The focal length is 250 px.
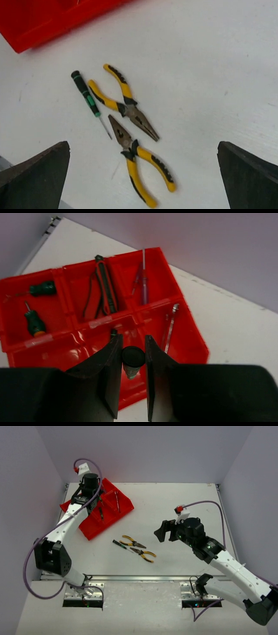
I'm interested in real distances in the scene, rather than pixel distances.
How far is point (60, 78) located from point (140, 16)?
190mm

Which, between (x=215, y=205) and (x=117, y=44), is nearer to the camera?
(x=215, y=205)

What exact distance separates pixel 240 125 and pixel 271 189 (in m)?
0.28

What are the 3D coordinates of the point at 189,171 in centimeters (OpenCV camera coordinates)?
(7.3, 9.7, 35.1)

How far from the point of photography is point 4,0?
503 millimetres

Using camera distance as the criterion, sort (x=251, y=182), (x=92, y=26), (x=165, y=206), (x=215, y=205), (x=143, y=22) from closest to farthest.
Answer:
1. (x=251, y=182)
2. (x=215, y=205)
3. (x=165, y=206)
4. (x=143, y=22)
5. (x=92, y=26)

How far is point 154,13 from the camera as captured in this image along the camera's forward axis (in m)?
0.45

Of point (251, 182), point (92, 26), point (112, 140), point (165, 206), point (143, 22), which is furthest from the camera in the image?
point (92, 26)

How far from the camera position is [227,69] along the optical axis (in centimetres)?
37.0

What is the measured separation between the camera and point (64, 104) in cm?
46.3

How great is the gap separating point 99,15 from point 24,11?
0.609ft

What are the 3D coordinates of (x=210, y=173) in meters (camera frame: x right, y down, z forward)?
(0.099, 0.096, 0.341)

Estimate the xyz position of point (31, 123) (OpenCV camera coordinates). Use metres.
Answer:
(-0.208, 0.037, 0.481)

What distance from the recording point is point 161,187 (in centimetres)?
36.0

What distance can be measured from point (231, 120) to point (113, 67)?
0.719 feet

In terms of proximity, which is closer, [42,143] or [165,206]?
[165,206]

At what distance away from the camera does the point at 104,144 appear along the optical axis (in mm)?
412

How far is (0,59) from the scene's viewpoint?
1.846 feet

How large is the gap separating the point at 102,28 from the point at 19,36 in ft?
0.55

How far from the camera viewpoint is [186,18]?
0.42 metres

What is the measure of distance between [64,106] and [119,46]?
15.0cm

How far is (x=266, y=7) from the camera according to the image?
37.4 centimetres

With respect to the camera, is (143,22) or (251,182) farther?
(143,22)
